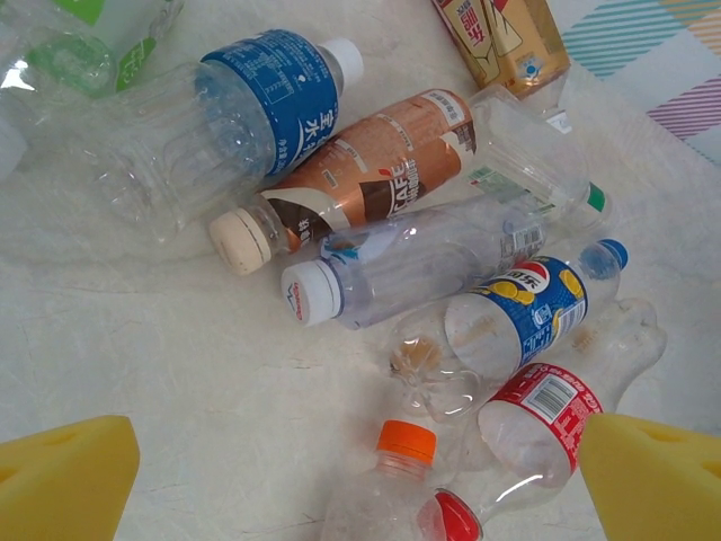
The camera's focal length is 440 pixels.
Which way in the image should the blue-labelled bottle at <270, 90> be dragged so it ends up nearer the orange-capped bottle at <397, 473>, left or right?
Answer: right
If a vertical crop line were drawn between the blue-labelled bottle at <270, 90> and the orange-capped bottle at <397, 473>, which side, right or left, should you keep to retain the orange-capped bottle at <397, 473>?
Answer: right
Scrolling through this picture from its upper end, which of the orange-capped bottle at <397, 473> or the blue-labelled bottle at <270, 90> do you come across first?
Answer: the blue-labelled bottle
